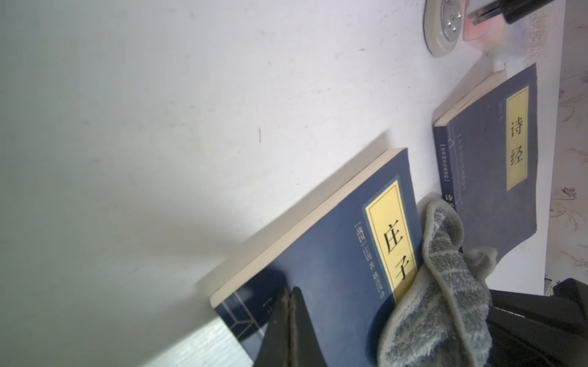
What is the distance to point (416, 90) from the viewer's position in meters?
0.136

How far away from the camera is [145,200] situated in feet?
0.228

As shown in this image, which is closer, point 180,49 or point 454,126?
point 180,49

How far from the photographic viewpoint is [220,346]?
0.089 meters

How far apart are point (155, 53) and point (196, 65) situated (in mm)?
12

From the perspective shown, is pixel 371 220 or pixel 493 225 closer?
pixel 371 220

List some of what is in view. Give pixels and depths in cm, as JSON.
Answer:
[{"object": "cloth", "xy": [439, 286], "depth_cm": 14.9}]

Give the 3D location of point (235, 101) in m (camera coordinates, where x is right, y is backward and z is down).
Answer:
(-0.022, -0.080, -0.029)

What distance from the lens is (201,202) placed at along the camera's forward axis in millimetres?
78

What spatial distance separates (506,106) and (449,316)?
6.67 inches

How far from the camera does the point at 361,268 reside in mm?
118

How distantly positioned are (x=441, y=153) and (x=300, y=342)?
158mm

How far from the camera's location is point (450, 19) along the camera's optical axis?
0.430 ft

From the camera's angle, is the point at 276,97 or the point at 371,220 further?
the point at 371,220

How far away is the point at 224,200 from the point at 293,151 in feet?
0.120

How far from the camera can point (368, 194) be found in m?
0.112

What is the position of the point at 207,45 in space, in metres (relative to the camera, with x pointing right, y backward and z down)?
(-0.030, -0.073, -0.045)

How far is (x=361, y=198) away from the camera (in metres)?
0.110
